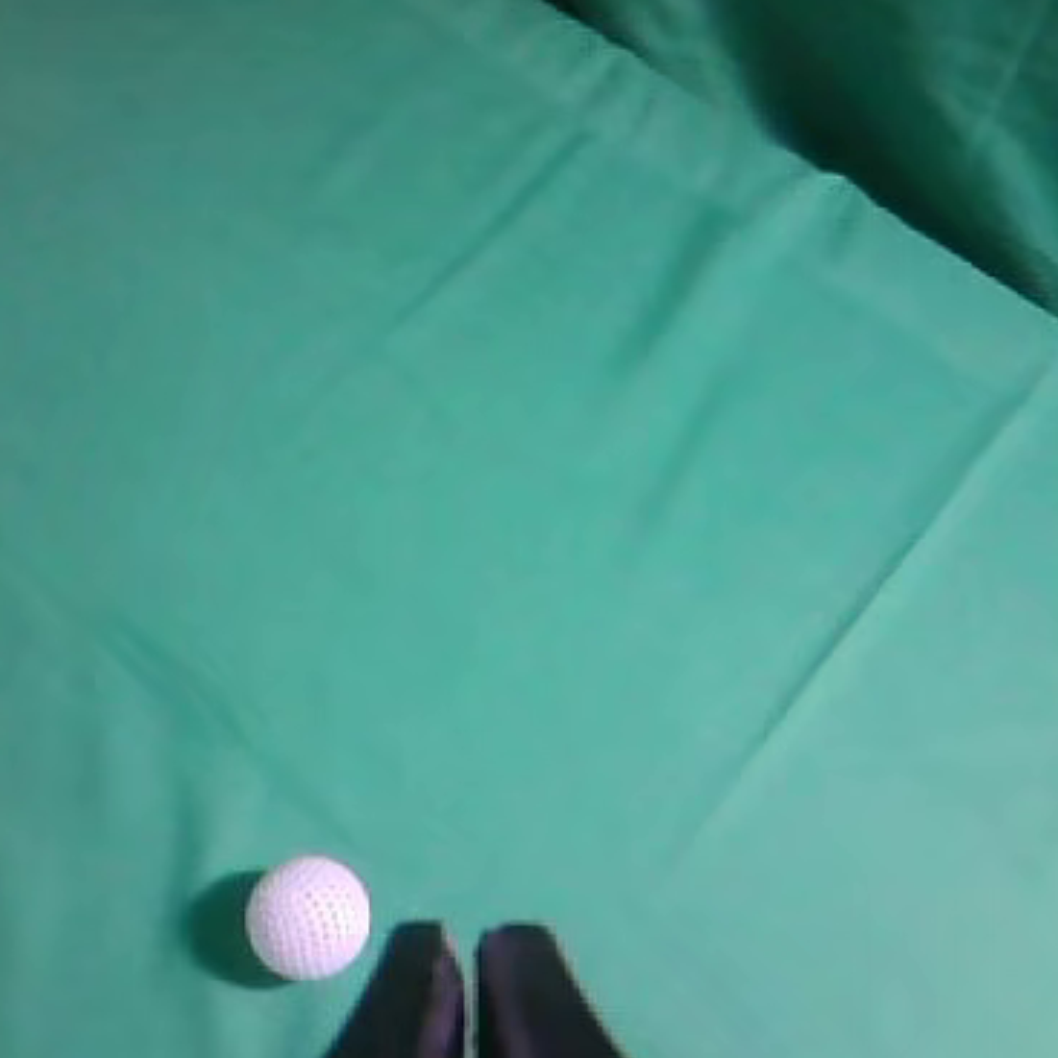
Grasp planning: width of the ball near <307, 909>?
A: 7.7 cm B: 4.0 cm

B

